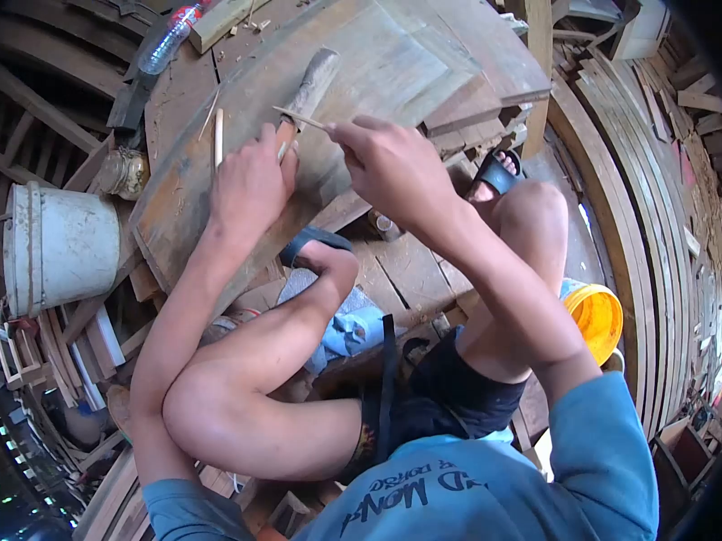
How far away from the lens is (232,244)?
0.237 m

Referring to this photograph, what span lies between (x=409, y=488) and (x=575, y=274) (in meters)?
1.079

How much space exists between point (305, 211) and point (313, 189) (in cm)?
2.8

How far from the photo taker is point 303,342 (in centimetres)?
35.7

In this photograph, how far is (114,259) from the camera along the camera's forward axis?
0.445 meters

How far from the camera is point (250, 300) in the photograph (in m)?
1.068

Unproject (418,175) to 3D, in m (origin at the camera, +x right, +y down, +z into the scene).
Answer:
(0.046, -0.074, 0.207)

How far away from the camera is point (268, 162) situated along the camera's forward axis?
0.245 m

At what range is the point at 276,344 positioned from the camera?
0.315 metres

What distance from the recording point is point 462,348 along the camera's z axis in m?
0.382

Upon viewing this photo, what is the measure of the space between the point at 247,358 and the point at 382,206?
210 mm

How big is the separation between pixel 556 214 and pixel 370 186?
0.221m

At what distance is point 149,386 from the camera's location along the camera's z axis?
202 mm

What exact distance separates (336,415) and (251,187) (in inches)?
12.23

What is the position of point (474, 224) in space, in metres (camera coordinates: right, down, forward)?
(0.098, -0.040, 0.223)

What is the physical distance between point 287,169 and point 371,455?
0.428 meters

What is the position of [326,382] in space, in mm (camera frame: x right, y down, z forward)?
(-69, 238, 551)

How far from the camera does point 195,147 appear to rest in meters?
0.328
